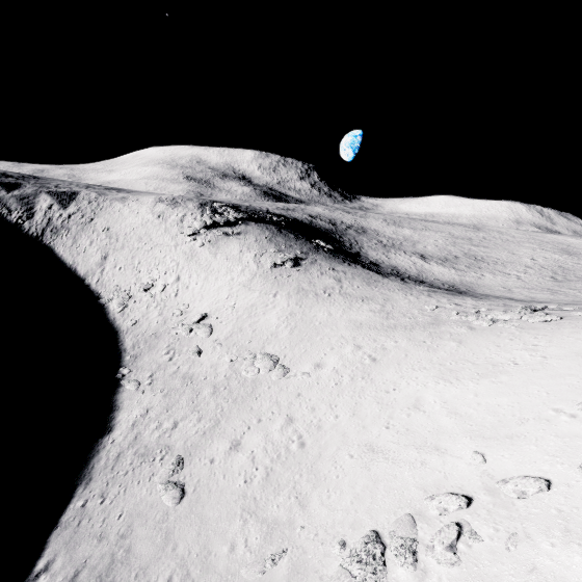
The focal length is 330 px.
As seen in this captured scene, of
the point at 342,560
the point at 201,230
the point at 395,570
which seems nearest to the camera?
the point at 395,570

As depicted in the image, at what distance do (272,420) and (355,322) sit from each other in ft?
40.4

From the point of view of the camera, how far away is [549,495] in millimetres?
9689

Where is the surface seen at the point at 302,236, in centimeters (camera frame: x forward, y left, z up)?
(5247, -183, 853)

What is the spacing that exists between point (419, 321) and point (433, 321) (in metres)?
1.10

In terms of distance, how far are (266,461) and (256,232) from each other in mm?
35559

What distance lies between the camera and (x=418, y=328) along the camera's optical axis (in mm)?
24787

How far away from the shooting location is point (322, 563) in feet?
33.7

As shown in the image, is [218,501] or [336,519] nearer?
[336,519]

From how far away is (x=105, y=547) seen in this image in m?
12.9

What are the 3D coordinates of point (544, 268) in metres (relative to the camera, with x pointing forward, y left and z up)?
(54.21, -40.52, 3.54)

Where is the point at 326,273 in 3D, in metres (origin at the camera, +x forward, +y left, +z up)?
(40.15, -4.28, 2.03)

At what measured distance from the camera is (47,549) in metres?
13.0

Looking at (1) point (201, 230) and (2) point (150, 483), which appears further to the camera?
(1) point (201, 230)

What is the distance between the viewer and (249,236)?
151 ft

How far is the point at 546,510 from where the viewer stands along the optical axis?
30.5 ft

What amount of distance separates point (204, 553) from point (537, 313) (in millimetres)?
23521

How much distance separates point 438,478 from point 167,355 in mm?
23332

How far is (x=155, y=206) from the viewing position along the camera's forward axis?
48.6 meters

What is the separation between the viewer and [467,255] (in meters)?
63.7

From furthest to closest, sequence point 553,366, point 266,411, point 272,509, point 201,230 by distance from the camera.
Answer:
point 201,230 > point 266,411 > point 553,366 > point 272,509

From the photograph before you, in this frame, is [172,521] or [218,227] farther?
[218,227]

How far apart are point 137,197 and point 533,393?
52682mm
